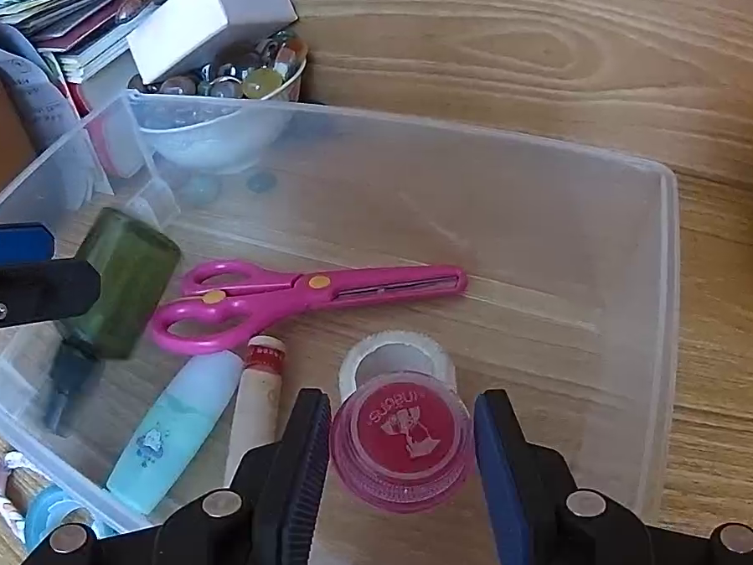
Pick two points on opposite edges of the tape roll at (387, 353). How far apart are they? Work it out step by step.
Actual size ≈ 3.6 cm
Opposite edges: (340, 369), (448, 356)
Size in the image = √((448 − 340)² + (369 − 356)²) = 109 px
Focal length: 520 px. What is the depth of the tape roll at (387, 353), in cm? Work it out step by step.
Distance = focal length × actual size ÷ size in the image = 520 × 3.6 ÷ 109 = 17.2 cm
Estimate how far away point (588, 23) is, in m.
0.23
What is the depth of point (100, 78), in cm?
25.1
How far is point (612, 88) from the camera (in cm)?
25.3
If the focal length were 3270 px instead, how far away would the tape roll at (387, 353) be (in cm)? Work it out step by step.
Distance = focal length × actual size ÷ size in the image = 3270 × 3.6 ÷ 109 = 108.0 cm
